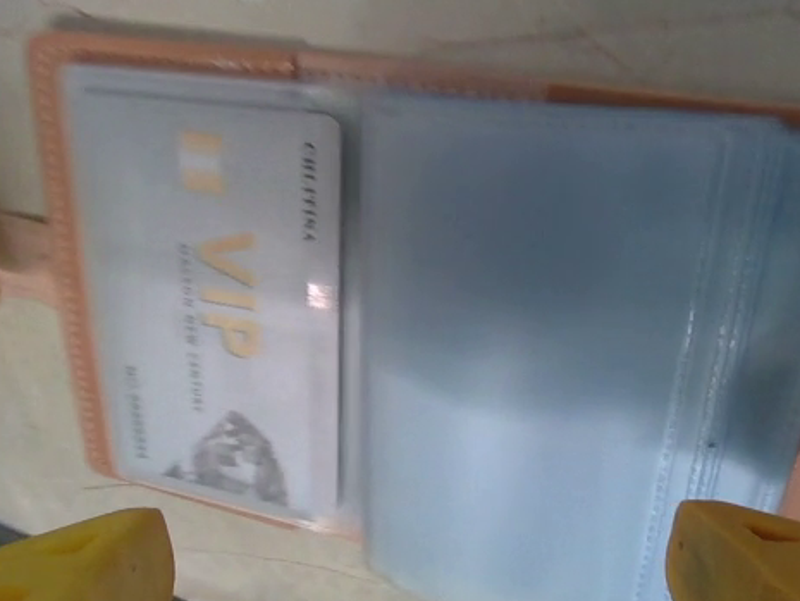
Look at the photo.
Along the gripper's own axes, the pale VIP card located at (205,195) is offset from the fingertips by 2 in left, 1 in up and 2 in forward.
